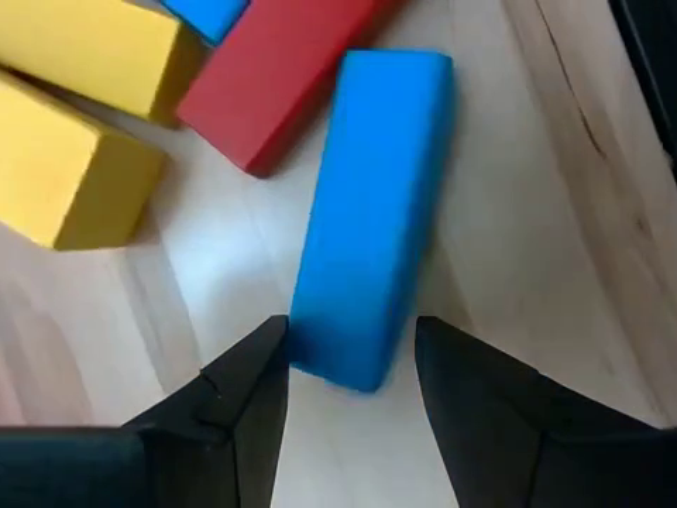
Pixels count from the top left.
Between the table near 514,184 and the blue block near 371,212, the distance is 3.7 cm.
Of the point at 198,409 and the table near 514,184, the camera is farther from the table near 514,184.
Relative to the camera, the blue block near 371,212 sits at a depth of 9.9 cm.
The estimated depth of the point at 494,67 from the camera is 11.0 cm.
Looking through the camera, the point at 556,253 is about 11.2 cm away.
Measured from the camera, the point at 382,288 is 9.8 cm away.
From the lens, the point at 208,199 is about 11.7 cm away.
